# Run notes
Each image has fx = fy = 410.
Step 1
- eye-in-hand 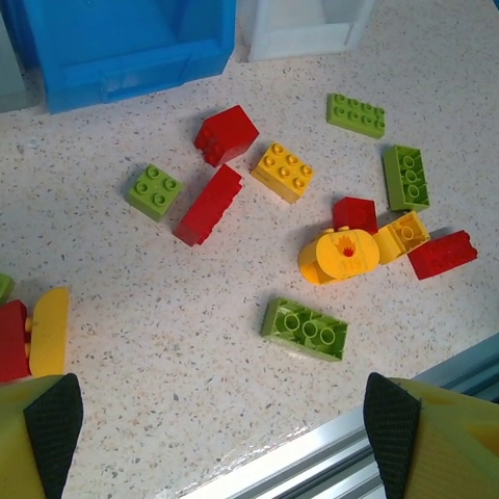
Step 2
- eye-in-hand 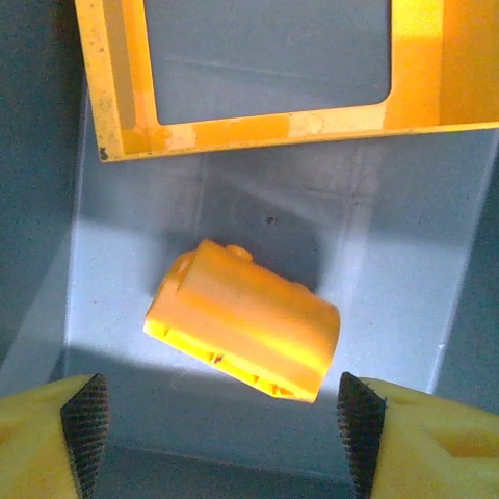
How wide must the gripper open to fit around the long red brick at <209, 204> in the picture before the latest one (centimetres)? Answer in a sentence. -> The estimated width of the long red brick at <209, 204> in the picture before the latest one is 2.4 cm.
